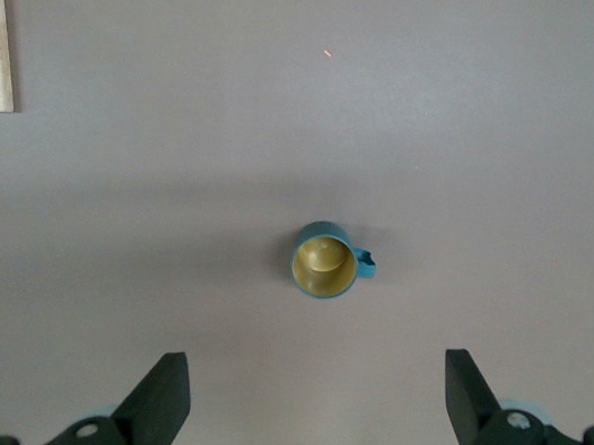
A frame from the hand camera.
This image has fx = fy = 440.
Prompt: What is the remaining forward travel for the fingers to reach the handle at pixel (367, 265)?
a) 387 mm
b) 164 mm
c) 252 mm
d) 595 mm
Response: a)

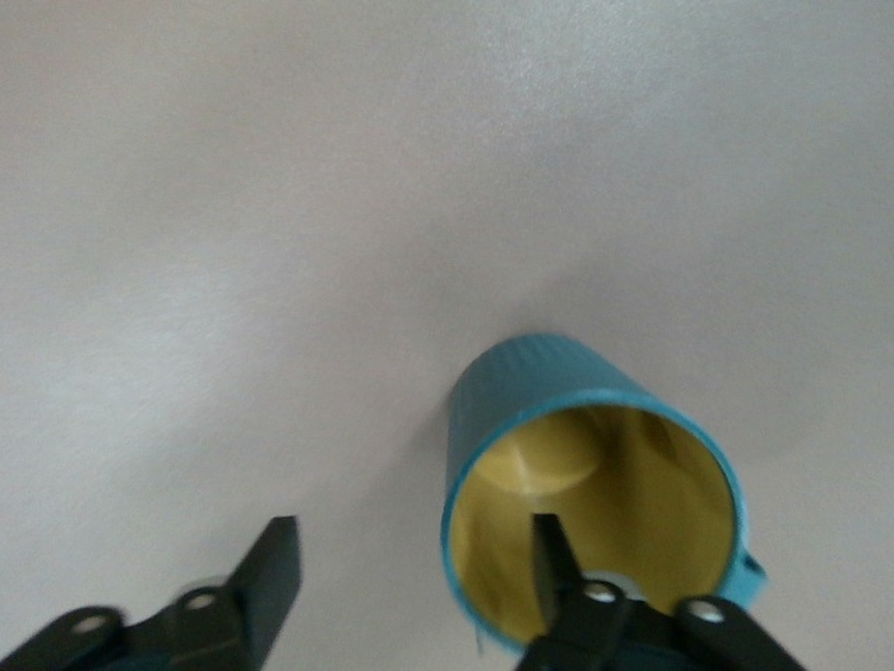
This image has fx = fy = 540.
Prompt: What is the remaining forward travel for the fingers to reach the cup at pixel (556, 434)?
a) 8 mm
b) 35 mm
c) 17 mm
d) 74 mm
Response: d)

